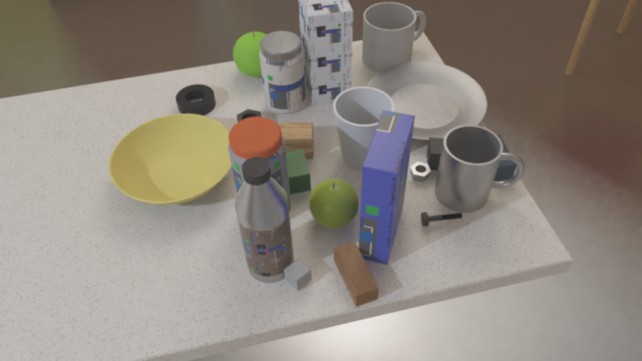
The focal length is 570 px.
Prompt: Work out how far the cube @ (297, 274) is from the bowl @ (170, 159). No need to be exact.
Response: Roughly 12in.

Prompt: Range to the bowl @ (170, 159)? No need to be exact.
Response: It's 34in away.

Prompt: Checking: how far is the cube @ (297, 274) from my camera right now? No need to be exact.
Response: It's roughly 27in from the lens.

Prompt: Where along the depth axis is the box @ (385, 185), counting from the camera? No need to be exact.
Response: I'd say 24in.

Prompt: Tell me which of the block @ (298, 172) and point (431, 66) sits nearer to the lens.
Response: The block @ (298, 172), I think.

